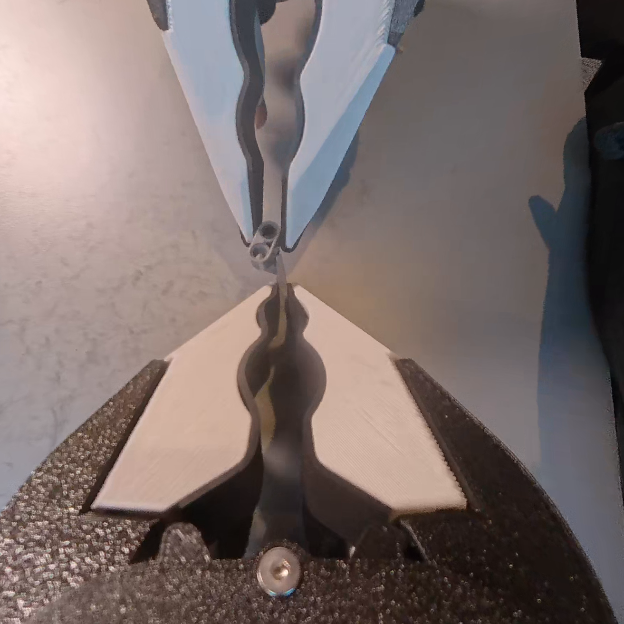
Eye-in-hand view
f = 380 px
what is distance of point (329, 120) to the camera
114 millimeters from the camera.
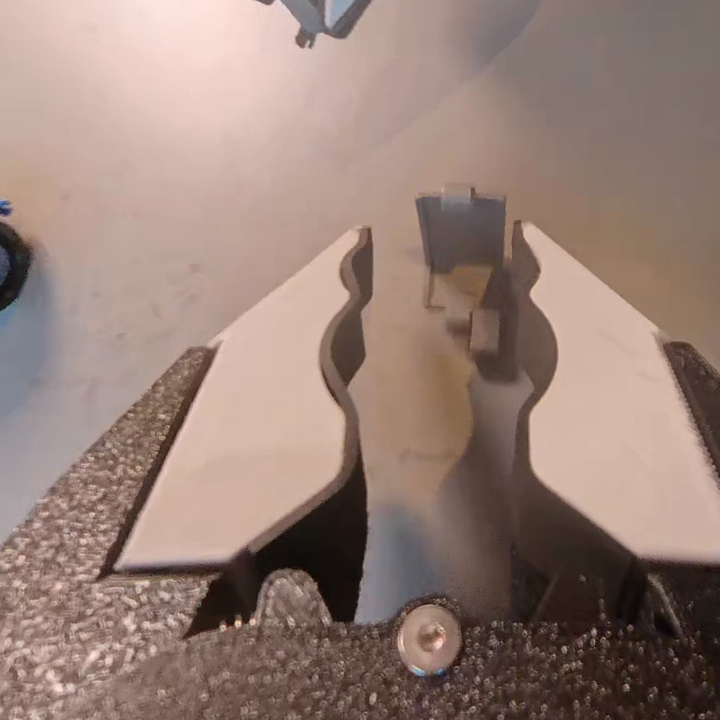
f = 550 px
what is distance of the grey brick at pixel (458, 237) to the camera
151 millimeters from the camera.
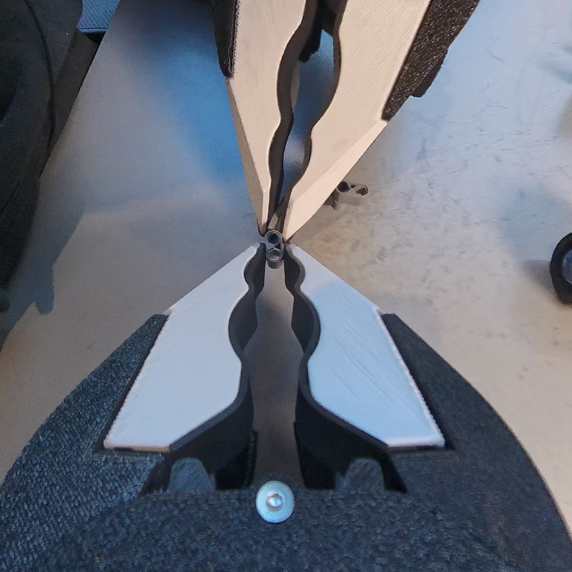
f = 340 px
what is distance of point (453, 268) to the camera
165 millimeters from the camera.
